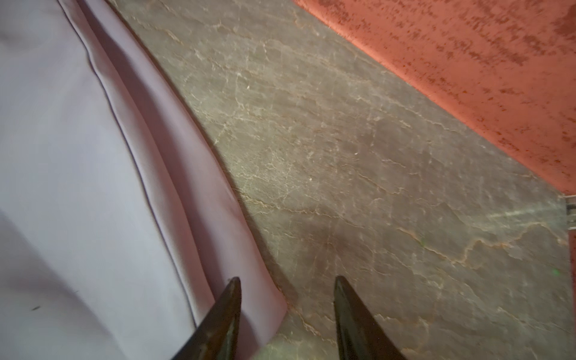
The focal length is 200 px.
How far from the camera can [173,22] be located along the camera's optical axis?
21.5cm

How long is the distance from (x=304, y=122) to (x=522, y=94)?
0.909 feet

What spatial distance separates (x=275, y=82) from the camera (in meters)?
0.223

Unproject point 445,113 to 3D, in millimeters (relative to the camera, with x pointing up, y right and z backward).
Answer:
(80, 221, -277)

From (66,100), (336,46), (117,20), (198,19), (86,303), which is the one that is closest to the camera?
(86,303)

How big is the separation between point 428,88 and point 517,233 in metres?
0.199

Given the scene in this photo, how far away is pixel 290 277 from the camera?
0.537 feet

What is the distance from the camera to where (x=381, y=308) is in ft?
0.570

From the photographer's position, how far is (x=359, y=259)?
183 mm

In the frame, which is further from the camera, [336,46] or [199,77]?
[336,46]

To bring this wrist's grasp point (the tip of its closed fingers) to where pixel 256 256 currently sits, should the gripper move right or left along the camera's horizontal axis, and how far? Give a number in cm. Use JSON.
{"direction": "left", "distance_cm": 2.3}

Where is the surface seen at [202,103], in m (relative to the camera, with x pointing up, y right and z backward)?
(0.065, -0.079, -0.193)

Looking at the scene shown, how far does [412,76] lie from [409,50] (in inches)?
1.27

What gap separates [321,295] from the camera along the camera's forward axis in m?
0.165

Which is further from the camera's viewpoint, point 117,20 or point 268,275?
point 117,20

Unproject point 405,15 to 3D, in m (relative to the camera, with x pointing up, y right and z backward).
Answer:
(0.185, 0.149, -0.248)

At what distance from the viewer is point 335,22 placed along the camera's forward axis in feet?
0.932

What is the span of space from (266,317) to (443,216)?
0.209m

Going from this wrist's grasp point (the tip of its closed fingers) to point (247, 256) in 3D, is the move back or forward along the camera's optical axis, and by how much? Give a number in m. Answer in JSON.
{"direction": "forward", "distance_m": 0.056}

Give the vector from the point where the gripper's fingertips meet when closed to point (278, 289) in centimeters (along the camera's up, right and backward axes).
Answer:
(-3.2, -0.5, -6.4)

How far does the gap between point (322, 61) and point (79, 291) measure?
28.7 cm

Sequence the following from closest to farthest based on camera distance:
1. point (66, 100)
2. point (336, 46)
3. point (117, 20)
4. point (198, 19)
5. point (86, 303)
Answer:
point (86, 303) < point (66, 100) < point (117, 20) < point (198, 19) < point (336, 46)

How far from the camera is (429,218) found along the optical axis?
216 mm

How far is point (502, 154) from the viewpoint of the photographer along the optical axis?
0.915ft

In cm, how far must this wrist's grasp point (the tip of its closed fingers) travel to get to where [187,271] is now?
5.3

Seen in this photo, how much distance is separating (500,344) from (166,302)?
292mm

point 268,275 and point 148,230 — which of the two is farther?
point 268,275
